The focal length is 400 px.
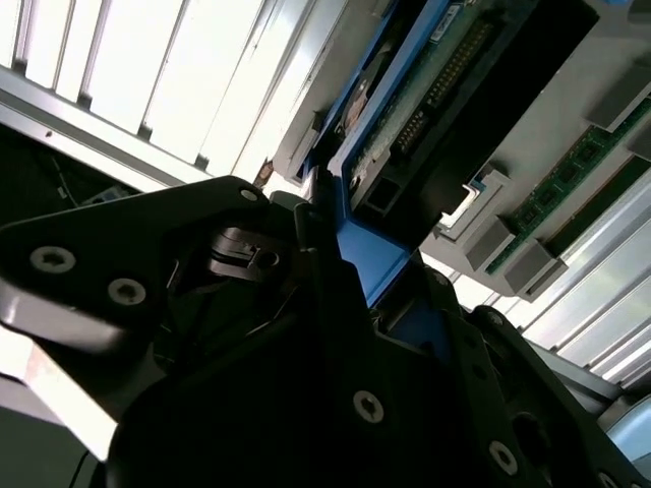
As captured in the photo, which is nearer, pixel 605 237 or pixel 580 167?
pixel 580 167

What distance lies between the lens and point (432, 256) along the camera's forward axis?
0.925 feet

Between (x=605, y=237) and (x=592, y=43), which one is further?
(x=605, y=237)

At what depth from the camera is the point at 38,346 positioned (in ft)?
0.21

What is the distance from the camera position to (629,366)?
0.34m

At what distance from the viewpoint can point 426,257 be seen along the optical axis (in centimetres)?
29.2

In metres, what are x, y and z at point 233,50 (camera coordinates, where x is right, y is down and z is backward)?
(-0.052, -0.111, -0.231)

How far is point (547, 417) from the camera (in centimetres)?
9.2

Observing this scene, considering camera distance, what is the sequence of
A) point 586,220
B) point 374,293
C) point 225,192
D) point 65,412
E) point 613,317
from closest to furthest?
1. point 65,412
2. point 225,192
3. point 374,293
4. point 586,220
5. point 613,317

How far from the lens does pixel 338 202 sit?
0.442ft

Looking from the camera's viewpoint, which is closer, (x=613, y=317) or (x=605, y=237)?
(x=605, y=237)

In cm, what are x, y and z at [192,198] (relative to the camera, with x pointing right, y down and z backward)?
(-3.2, -1.1, -9.8)

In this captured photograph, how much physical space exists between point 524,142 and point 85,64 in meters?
0.27

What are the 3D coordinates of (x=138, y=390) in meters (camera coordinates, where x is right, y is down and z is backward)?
(-0.030, 0.024, -0.064)

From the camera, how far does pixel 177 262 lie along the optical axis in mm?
90

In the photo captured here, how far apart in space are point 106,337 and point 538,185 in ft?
0.86

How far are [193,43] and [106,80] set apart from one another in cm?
6.1

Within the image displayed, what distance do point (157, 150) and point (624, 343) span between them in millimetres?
391

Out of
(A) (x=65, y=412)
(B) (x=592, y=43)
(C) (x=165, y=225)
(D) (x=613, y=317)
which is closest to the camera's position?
(A) (x=65, y=412)

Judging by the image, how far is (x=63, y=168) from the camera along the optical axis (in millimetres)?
1156

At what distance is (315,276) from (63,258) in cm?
4.8

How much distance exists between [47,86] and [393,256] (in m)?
0.25

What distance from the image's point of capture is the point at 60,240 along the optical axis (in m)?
0.07
